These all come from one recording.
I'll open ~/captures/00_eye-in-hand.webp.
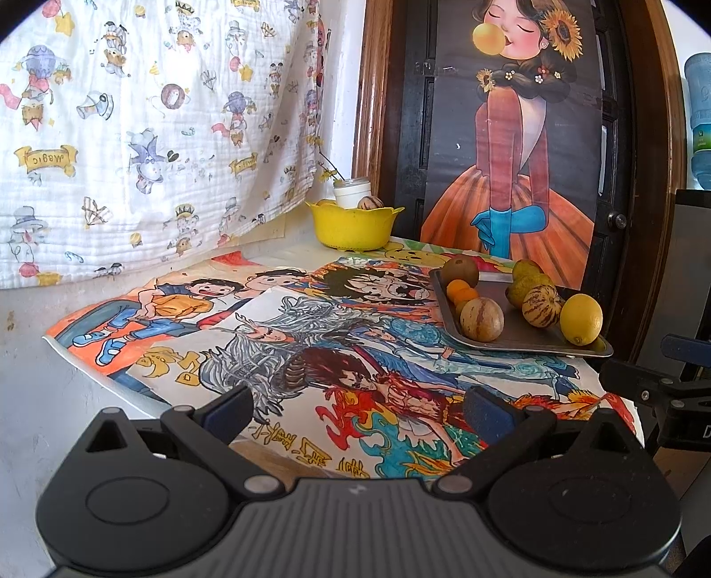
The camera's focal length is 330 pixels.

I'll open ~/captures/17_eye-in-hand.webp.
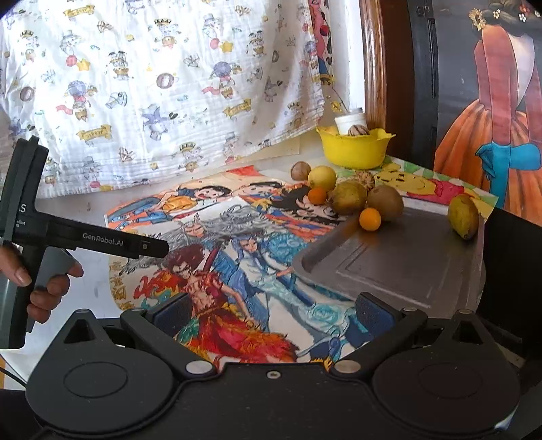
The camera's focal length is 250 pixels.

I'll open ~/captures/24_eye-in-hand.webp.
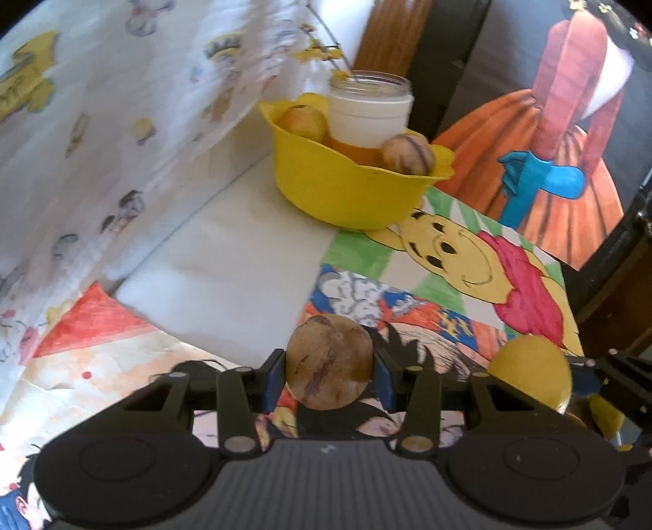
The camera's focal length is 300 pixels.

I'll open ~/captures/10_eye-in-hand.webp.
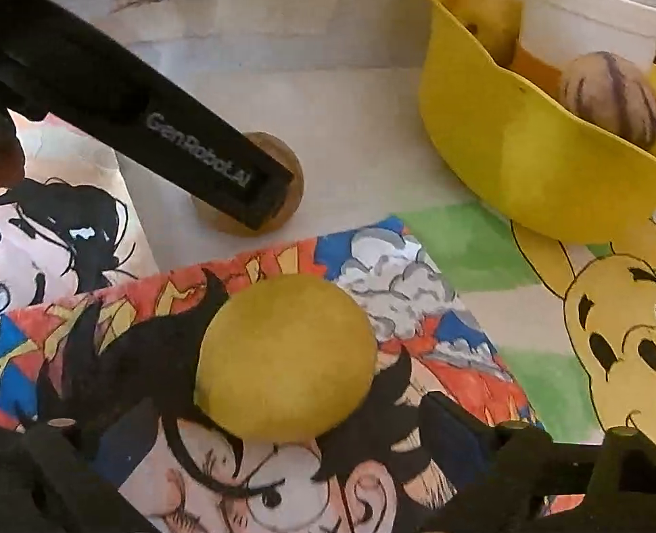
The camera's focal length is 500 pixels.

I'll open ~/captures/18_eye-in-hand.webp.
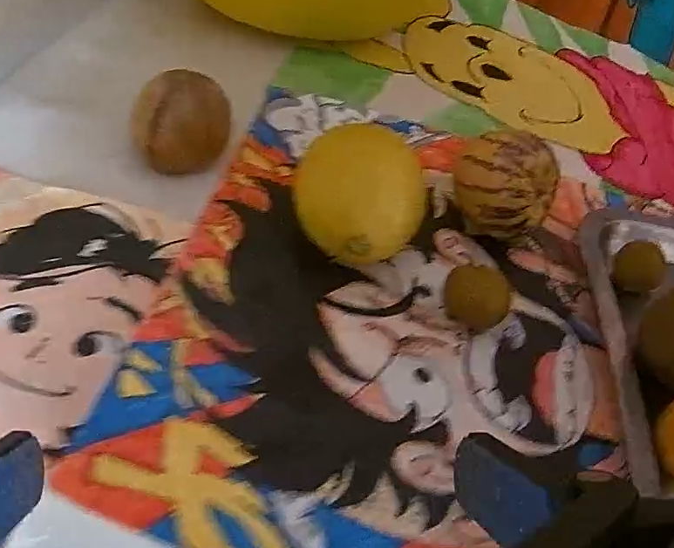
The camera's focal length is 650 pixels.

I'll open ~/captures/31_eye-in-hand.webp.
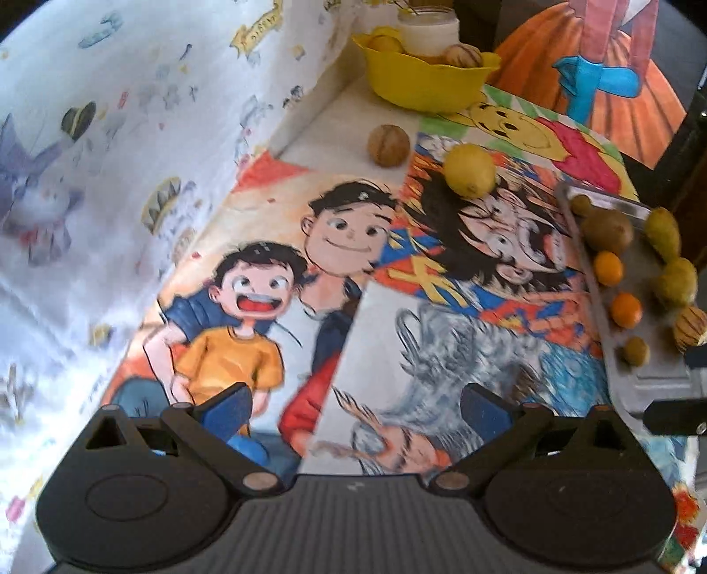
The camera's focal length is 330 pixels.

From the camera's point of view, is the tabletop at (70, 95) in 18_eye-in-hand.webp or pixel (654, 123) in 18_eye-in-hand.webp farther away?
Pixel (654, 123) in 18_eye-in-hand.webp, by depth.
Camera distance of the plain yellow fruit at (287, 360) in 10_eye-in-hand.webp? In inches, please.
About 5.8 inches from the camera.
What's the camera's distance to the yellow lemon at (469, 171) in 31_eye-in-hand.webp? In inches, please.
Roughly 11.1 inches from the viewpoint.
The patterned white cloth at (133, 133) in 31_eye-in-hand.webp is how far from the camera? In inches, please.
4.3 inches or so.
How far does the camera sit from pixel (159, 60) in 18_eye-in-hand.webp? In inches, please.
About 13.9 inches.
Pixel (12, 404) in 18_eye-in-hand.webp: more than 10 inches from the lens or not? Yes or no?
no
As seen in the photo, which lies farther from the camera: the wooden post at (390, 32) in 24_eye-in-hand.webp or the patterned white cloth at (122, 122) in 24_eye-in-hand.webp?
The wooden post is the farther one.
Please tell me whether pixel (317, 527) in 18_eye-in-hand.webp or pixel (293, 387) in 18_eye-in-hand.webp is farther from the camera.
Pixel (293, 387) in 18_eye-in-hand.webp is deeper.
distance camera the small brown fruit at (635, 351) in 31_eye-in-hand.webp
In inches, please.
Somewhere near 8.2 inches.
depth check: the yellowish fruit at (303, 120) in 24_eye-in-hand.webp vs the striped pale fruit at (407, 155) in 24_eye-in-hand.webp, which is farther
Farther: the yellowish fruit
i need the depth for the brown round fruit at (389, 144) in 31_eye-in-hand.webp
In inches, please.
The camera is 12.2 inches from the brown round fruit at (389, 144) in 31_eye-in-hand.webp.
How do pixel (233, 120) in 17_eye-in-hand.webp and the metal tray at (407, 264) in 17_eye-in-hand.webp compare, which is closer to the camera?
The nearer one is the metal tray at (407, 264) in 17_eye-in-hand.webp.
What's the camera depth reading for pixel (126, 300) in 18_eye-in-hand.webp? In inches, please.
About 9.3 inches.
